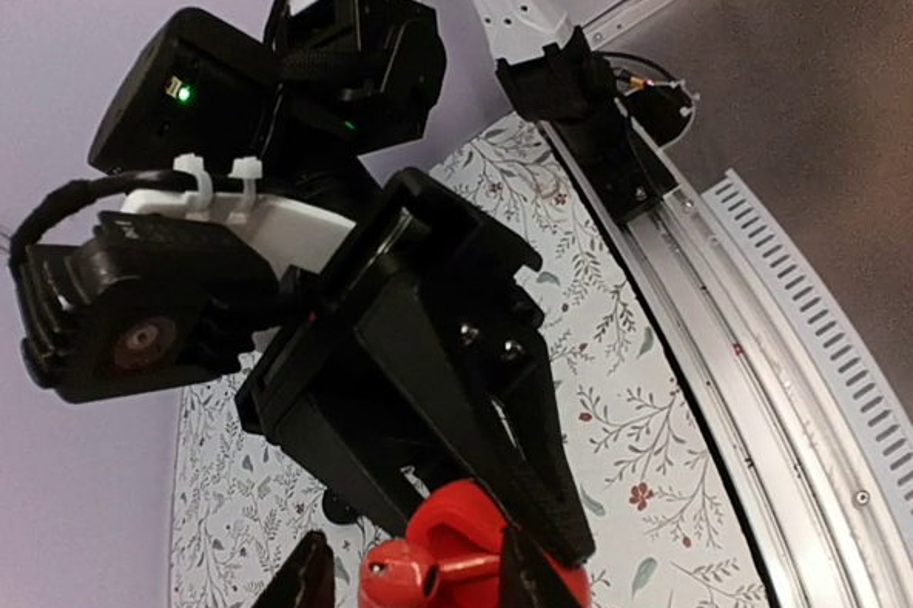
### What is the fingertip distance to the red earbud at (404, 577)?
0.009 m

